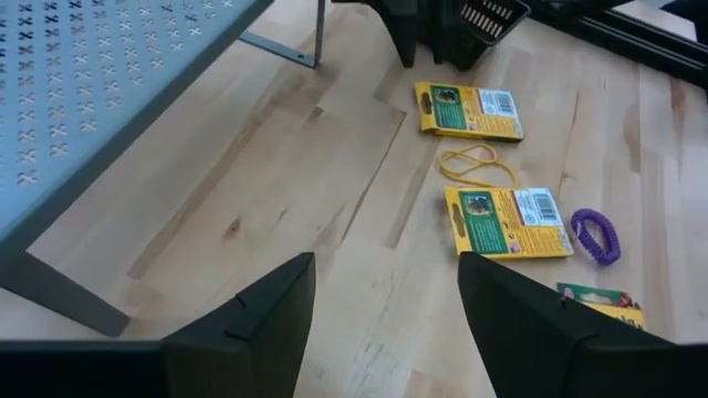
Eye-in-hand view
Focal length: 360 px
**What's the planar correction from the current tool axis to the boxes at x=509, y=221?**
right: 12.7cm, down: 7.1cm

